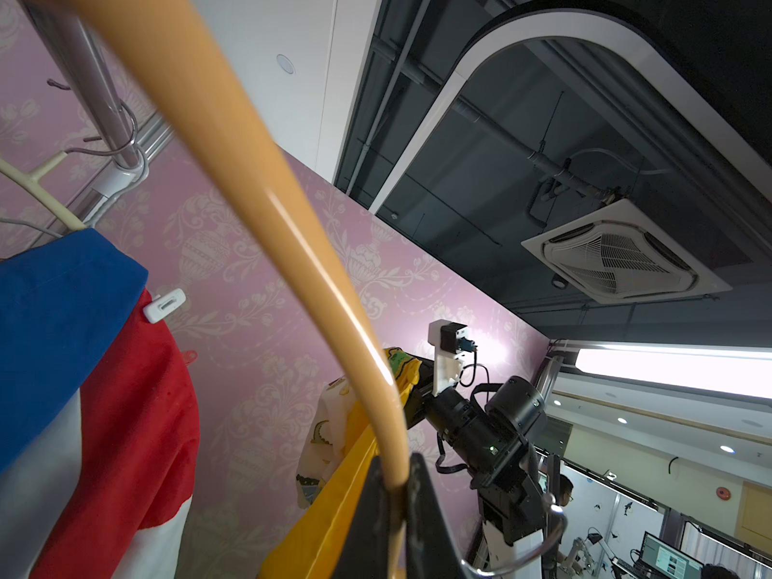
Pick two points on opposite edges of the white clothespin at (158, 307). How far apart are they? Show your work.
Real span ~ 3.5 cm
Edge pixels: (146, 317), (182, 290)
Apparent span = sqrt((182 - 146)**2 + (317 - 290)**2) = 45 px
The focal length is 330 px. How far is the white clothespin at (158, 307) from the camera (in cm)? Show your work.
Distance = focal length * real span / apparent span = 330 * 3.5 / 45 = 25.7 cm
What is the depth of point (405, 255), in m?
0.781
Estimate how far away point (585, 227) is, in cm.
220.8
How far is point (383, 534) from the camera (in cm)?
6.6
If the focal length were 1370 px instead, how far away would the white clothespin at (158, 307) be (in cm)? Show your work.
Distance = focal length * real span / apparent span = 1370 * 3.5 / 45 = 106.6 cm
